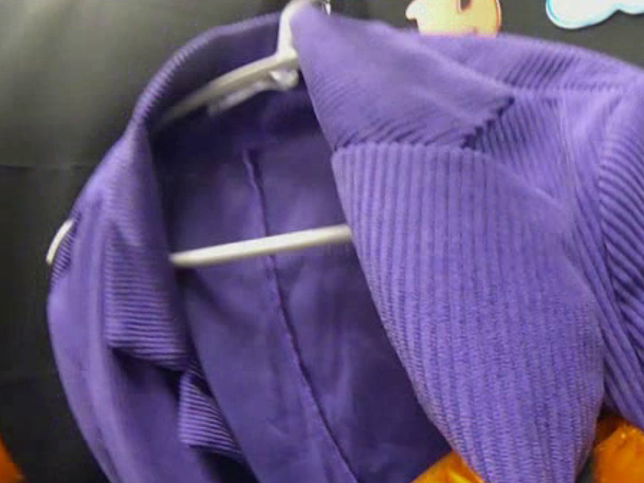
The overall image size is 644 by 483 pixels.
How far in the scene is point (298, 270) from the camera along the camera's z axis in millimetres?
253

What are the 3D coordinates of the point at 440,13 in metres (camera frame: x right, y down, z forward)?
(0.208, -0.550, 0.857)

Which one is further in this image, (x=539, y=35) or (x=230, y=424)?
(x=539, y=35)

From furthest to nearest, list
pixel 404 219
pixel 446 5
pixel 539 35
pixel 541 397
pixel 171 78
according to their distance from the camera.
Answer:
pixel 446 5, pixel 539 35, pixel 171 78, pixel 404 219, pixel 541 397

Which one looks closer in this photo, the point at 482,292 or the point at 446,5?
the point at 482,292

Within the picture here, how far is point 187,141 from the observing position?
0.869 ft

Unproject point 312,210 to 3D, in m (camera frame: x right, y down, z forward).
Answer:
(-0.005, -0.018, 0.243)

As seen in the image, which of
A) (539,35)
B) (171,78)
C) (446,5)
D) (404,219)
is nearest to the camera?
(404,219)

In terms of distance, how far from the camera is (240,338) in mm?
259

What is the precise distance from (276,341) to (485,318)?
170mm

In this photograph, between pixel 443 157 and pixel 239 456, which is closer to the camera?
pixel 443 157

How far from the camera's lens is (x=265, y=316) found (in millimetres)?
257

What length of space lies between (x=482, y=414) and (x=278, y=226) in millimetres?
174

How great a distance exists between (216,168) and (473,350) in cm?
20.4

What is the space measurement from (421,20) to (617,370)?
1002mm

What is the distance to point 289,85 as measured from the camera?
239 millimetres

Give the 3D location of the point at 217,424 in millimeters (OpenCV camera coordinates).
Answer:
(-72, 115, 247)

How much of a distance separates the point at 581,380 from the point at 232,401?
20.6 centimetres

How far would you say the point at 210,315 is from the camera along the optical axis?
0.261 meters

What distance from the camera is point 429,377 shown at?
0.104m

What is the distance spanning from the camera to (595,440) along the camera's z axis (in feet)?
0.315

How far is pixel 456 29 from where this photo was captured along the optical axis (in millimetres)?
816

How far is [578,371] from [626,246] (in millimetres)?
46
